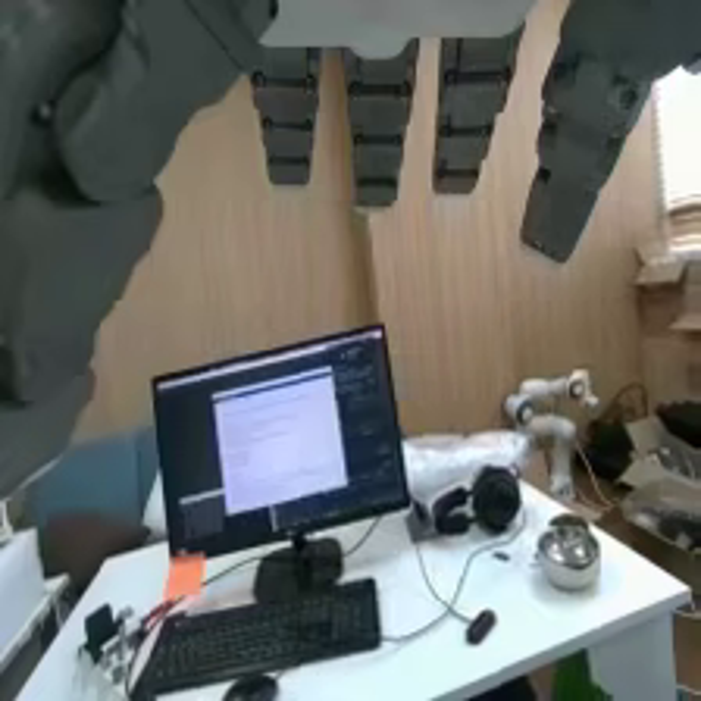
1. Can you see whether the keyboard or the monitor is farther from the camera?
The monitor is the more distant one.
2. What's the overall length of the monitor? I need it in inches.
Around 21.2 inches long.
